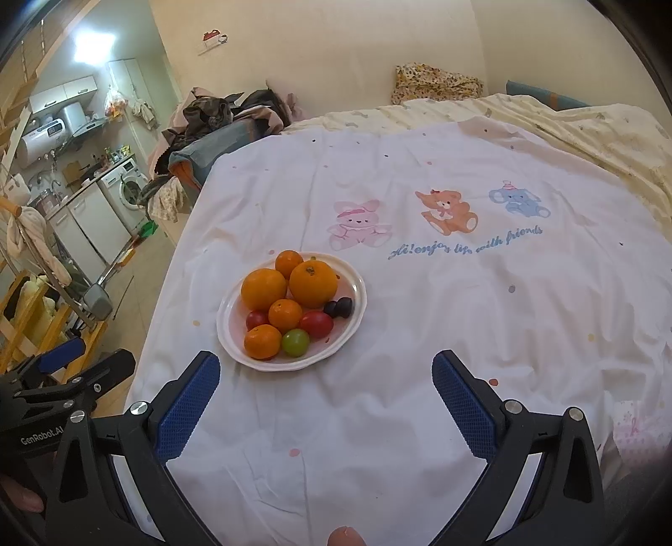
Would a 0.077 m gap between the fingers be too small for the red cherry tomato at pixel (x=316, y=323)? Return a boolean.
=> False
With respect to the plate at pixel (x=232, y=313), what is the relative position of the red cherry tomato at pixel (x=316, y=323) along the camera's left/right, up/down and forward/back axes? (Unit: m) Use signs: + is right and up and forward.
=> (+0.119, -0.003, -0.045)
